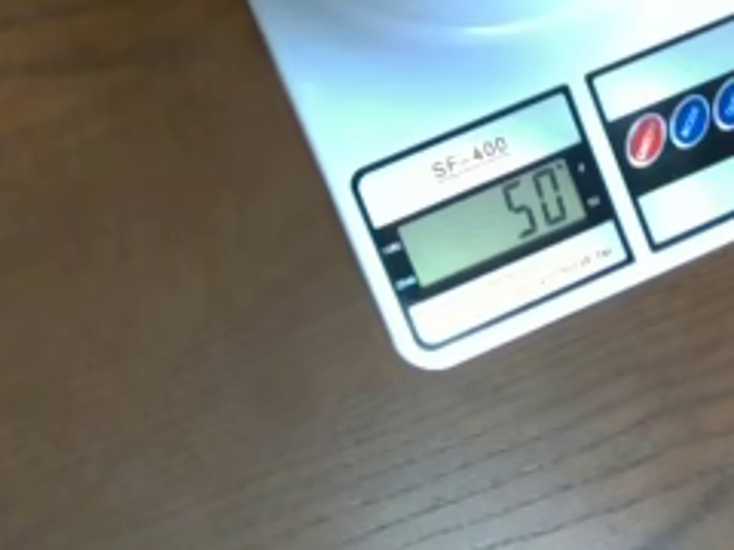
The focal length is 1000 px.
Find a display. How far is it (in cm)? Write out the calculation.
Position in the image: (524, 206)
Edge pixels: (412, 256), (572, 189)
Size in pixels = √((572 − 412)² + (256 − 189)²) = 173 px
True size ≈ 5.0 cm
Distance = focal length × true size / size in pixels = 1000 × 5.0 / 173 = 28.9 cm
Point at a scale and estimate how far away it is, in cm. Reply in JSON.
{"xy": [567, 90], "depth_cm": 28.6}
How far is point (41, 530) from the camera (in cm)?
28.3
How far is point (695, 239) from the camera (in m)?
0.293
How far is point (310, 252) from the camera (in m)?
0.296
